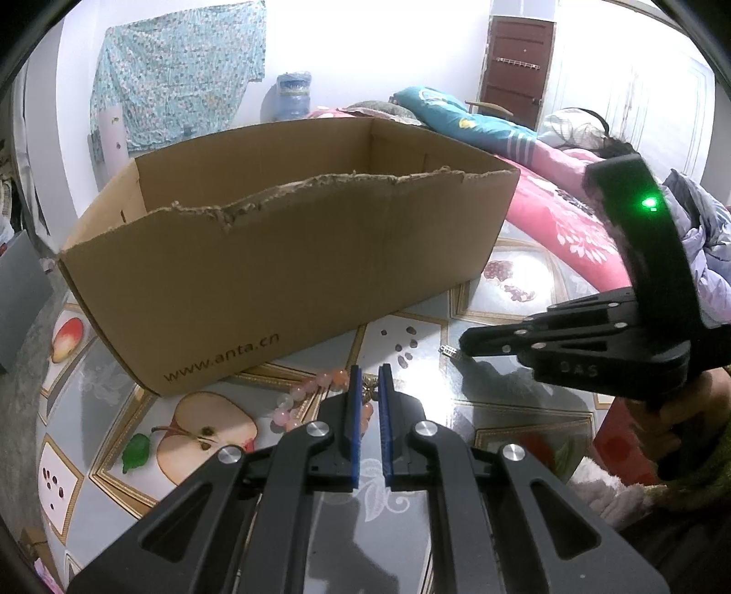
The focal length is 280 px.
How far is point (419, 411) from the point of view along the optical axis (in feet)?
0.299

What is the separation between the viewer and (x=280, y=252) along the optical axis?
121 millimetres

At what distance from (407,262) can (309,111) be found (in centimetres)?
207.8

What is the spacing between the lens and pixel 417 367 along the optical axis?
0.180 m

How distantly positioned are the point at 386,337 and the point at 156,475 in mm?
178

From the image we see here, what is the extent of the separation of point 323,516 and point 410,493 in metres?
0.046

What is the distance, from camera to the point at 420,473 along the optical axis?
6.5 cm

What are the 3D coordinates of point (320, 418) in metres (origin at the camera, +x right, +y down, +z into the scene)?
(-0.015, 0.037, 0.088)

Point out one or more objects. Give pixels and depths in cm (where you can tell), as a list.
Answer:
- table (503, 411): 15.9 cm
- ring (449, 351)
- pink bead bracelet (302, 396)
- open cardboard box (283, 270): 13.0 cm

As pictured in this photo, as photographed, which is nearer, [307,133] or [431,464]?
[431,464]

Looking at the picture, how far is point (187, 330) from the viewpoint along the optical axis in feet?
0.389

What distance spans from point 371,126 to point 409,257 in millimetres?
240

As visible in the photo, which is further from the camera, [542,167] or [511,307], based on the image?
[542,167]

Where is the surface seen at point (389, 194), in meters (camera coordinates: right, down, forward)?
(0.011, -0.056, 0.132)

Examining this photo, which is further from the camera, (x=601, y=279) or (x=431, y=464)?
(x=601, y=279)

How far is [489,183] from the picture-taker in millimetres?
169

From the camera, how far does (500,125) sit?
60.4cm

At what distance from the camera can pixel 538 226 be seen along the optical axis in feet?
1.067
